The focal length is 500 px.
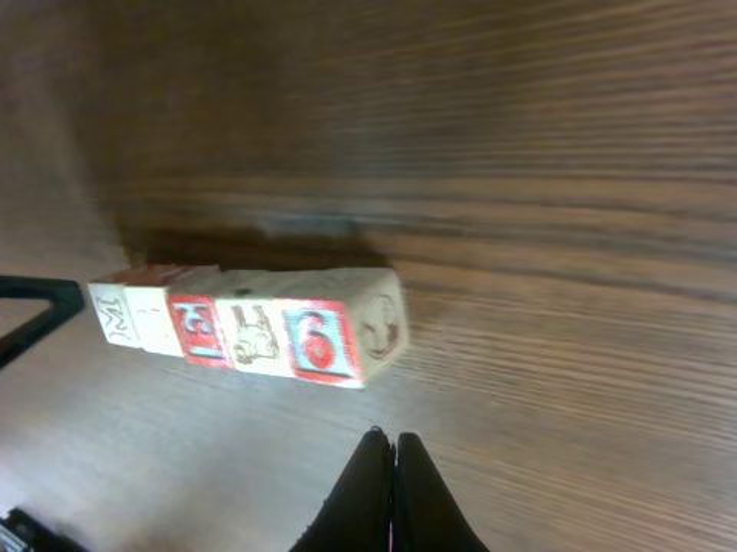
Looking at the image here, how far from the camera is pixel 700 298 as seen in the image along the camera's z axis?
118 mm

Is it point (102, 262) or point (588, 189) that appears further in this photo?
point (102, 262)

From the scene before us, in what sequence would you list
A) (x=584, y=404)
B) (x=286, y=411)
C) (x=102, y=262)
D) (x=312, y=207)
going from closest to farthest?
(x=584, y=404) → (x=312, y=207) → (x=286, y=411) → (x=102, y=262)

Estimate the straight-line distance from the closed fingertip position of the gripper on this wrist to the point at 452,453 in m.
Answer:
0.10

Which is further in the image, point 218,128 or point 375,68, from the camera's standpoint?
point 218,128

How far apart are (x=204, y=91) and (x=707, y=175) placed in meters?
0.17

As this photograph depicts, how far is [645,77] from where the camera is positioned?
0.11 meters

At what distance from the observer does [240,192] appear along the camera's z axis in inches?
7.79

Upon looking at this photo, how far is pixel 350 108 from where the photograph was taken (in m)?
0.16

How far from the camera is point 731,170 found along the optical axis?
10.6 centimetres

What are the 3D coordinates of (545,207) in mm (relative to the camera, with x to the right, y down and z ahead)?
(48, -18, 132)

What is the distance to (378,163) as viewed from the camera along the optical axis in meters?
0.16

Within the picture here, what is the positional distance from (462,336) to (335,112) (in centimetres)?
8.3

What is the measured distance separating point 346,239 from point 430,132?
0.163ft

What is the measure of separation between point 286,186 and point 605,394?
4.96 inches

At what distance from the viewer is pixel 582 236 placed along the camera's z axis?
0.13 metres

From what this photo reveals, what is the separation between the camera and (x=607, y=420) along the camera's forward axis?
14.2 centimetres

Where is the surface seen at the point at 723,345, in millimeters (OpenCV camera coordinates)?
(88, 17, 118)

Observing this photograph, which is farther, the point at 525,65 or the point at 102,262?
the point at 102,262

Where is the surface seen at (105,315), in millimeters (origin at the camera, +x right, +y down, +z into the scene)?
(-119, 18, 230)

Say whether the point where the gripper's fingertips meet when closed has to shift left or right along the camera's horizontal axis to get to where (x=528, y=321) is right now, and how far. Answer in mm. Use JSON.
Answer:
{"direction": "right", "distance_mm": 44}

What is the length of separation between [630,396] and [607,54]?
0.09 metres

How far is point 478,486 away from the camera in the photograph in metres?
0.18

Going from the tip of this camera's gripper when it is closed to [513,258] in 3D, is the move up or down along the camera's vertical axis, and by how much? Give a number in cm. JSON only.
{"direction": "up", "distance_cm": 4.0}

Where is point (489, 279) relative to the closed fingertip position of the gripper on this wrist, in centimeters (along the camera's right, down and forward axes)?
(3.3, -3.3, 5.4)

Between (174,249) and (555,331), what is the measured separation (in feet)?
0.57

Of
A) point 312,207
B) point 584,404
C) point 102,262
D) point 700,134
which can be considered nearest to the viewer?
point 700,134
